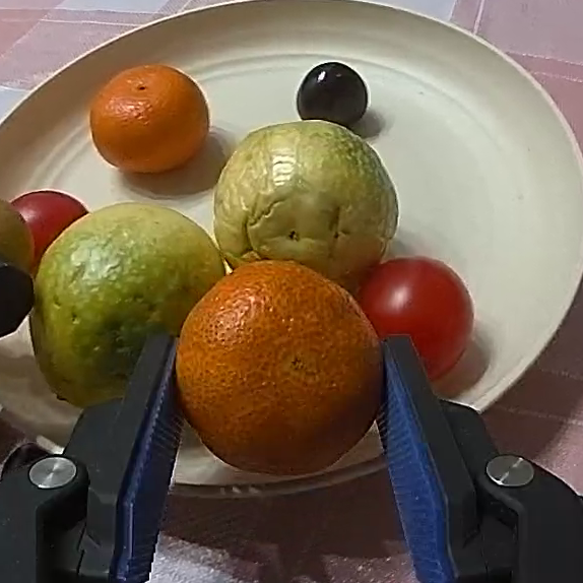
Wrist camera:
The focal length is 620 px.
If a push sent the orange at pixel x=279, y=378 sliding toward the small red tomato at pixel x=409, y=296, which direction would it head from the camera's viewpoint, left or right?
Right.
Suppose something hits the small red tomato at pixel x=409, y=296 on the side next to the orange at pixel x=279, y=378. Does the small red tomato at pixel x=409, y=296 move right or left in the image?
Right.
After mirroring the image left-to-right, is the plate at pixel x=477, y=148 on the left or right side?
Left.
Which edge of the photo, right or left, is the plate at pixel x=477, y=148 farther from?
Left.
